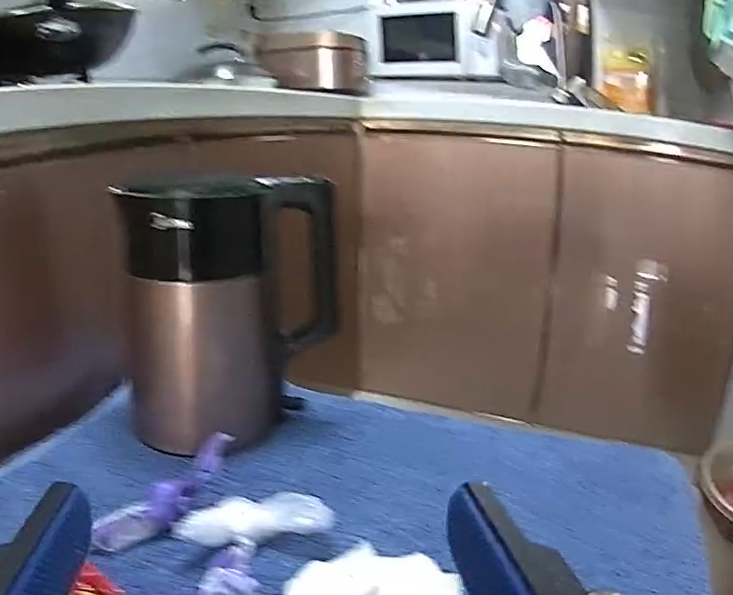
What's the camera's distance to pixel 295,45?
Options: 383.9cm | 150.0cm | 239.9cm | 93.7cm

150.0cm

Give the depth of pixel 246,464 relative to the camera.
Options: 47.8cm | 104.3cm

47.8cm

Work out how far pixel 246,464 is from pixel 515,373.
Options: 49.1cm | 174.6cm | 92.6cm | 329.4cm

92.6cm

